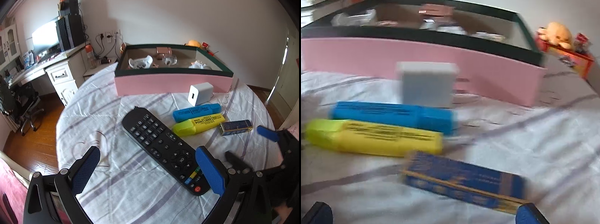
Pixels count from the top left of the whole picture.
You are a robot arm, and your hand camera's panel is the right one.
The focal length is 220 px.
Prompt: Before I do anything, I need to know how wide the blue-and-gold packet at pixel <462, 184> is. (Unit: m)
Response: Somewhere near 0.02 m.

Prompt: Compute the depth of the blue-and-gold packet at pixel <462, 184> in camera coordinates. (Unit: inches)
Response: Looks like 5 in.

